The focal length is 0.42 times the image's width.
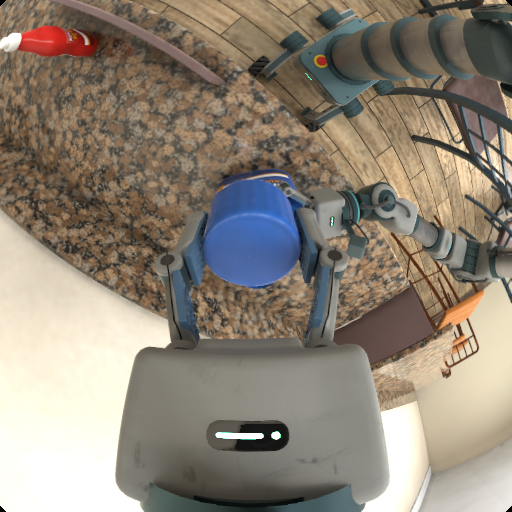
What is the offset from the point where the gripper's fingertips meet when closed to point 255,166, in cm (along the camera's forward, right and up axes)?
(28.4, 0.2, 17.1)

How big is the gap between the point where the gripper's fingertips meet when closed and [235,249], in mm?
22

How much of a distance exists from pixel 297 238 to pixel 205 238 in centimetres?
4.9

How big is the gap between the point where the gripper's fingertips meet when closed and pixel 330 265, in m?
0.057

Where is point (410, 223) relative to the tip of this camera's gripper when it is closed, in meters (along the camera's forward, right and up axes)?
(0.185, 0.285, 0.046)

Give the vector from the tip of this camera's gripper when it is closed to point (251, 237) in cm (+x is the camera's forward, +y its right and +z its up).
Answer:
(-2.4, 0.1, -0.4)

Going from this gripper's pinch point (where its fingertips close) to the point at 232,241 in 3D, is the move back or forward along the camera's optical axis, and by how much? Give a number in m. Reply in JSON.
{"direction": "back", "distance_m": 0.022}

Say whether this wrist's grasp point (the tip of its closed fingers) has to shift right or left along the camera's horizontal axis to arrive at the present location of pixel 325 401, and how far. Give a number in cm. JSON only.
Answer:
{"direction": "right", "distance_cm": 2.0}

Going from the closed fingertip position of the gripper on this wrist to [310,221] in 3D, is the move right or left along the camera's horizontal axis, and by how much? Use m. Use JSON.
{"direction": "right", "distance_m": 0.035}

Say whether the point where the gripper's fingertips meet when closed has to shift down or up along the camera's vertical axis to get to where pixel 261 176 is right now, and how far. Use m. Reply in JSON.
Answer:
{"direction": "up", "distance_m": 0.137}

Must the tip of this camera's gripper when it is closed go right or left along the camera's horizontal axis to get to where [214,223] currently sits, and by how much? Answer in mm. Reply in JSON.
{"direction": "left", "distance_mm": 18}

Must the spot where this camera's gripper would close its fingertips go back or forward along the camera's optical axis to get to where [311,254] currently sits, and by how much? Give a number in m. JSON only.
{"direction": "back", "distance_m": 0.031}

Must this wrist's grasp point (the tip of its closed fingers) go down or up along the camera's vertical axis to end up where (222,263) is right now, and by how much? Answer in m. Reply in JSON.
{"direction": "down", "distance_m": 0.018}

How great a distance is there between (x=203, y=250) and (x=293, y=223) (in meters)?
0.052

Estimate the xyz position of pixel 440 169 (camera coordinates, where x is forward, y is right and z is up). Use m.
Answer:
(1.039, 1.302, 0.611)

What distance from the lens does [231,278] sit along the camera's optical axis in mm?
134

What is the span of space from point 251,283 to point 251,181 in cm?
6.4

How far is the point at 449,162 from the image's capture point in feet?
3.248

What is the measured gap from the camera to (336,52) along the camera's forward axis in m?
0.402

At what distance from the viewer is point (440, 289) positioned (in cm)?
200.4
